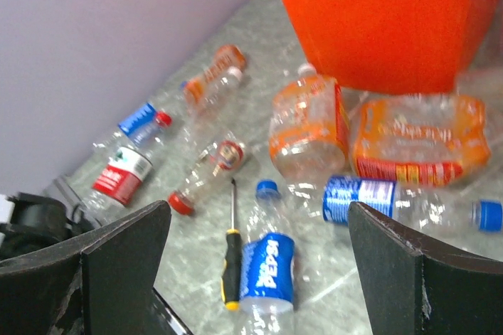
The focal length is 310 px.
1. Pushed sideways the long way to the frame's border, which border does the orange bin at x=394, y=46 hit, right or left?
left
2. Which way should the camera turn, left or right, for the orange bin at x=394, y=46 to leave the frame before whatever is at the centre of the current view does?
left
